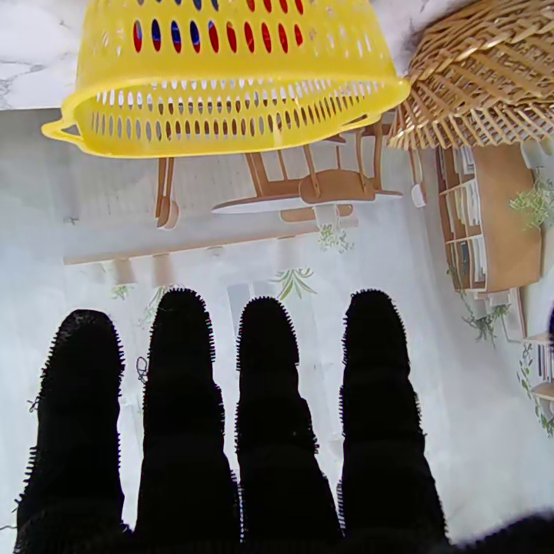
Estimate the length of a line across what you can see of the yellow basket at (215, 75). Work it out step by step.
Actual span ~ 13.4 cm
Opposite edges: (77, 78), (401, 78)
Span in the image = 401 - 77 = 324 px
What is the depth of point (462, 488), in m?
0.894
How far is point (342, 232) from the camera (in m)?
0.761
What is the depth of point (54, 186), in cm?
60.2
